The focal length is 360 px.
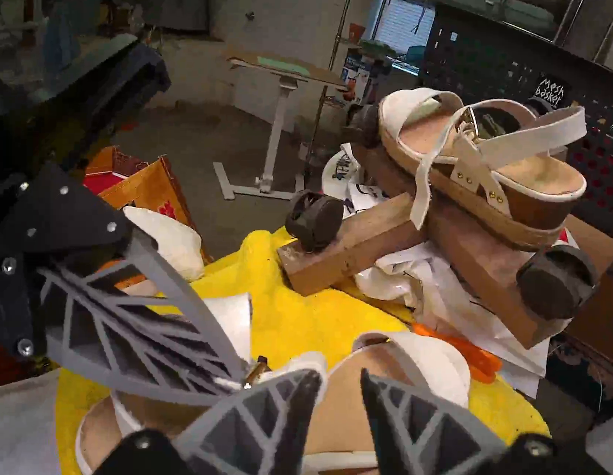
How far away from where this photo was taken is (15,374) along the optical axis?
9.07 inches

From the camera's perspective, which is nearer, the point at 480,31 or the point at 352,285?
the point at 352,285

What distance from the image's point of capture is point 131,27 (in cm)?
268.7

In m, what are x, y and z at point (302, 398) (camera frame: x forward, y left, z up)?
(0.096, 0.002, -0.044)

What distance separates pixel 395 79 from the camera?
224.1 cm

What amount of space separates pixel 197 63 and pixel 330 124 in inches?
53.66

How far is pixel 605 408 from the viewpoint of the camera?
50.94 inches

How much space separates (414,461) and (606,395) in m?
1.975

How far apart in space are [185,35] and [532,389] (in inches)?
141.19

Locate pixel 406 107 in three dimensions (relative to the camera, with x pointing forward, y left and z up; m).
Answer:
(0.360, -0.099, 0.134)

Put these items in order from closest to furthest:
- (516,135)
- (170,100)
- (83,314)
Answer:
(83,314), (516,135), (170,100)

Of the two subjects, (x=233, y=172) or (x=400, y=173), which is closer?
(x=400, y=173)

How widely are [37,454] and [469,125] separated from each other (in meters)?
0.347

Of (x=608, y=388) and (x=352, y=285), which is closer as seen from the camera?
(x=352, y=285)

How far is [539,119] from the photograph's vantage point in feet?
0.867

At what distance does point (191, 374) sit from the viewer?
12.0 cm

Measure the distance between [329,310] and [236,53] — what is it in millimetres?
1906

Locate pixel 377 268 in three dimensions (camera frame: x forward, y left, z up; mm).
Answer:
(349, -69, -29)

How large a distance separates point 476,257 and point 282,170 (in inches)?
91.65

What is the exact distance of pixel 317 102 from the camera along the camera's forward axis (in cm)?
270.6

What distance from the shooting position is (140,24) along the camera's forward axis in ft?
8.839

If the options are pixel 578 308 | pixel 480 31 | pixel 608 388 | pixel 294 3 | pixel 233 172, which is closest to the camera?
pixel 578 308

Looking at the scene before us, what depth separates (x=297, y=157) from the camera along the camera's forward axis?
2758mm
